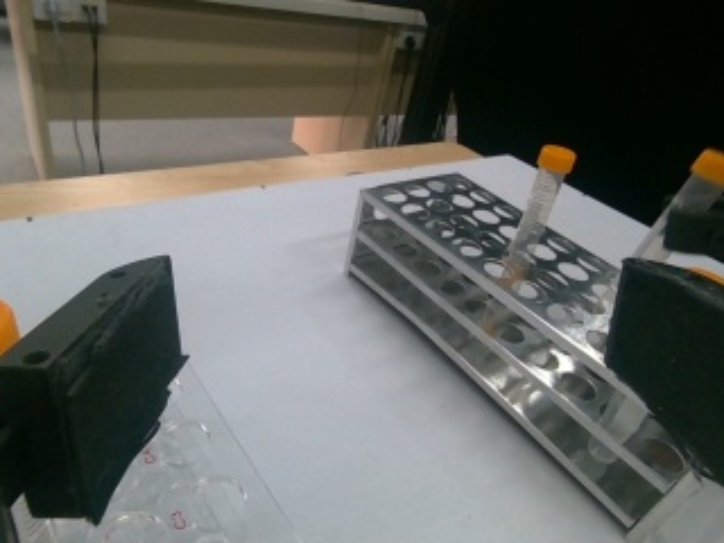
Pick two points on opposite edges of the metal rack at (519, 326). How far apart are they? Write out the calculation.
True size ≈ 23.1 cm
Edges: (390, 185), (685, 459)
Size in pixels = √((685 − 390)² + (459 − 185)²) = 403 px
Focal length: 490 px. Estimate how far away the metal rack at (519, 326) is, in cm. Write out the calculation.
Distance = focal length × true size / size in pixels = 490 × 23.1 / 403 = 28.1 cm
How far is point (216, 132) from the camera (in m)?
2.359
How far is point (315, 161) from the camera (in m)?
0.600
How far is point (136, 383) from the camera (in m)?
0.078
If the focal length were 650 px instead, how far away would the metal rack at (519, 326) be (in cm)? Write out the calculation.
Distance = focal length × true size / size in pixels = 650 × 23.1 / 403 = 37.3 cm
